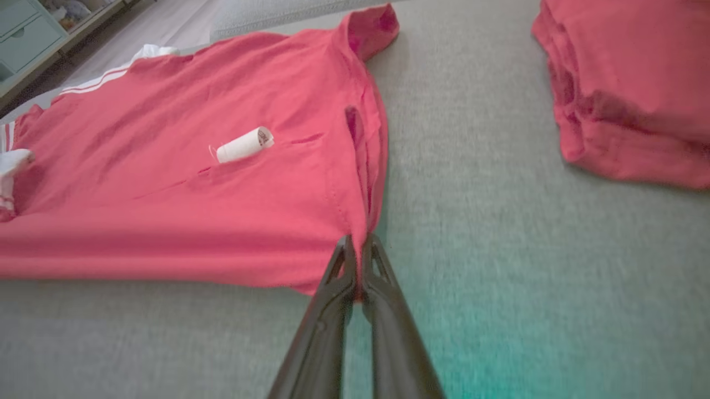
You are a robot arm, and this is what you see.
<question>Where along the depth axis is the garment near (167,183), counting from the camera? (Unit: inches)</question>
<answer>6.5 in</answer>
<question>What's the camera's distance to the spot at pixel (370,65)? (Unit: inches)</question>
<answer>7.9 in</answer>
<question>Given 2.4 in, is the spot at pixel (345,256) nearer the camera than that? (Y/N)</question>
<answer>N</answer>
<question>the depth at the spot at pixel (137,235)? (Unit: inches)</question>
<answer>5.5 in</answer>
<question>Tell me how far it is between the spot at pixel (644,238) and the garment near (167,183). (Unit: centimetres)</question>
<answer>24.3 cm</answer>
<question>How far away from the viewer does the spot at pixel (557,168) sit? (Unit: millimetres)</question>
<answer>129 mm</answer>
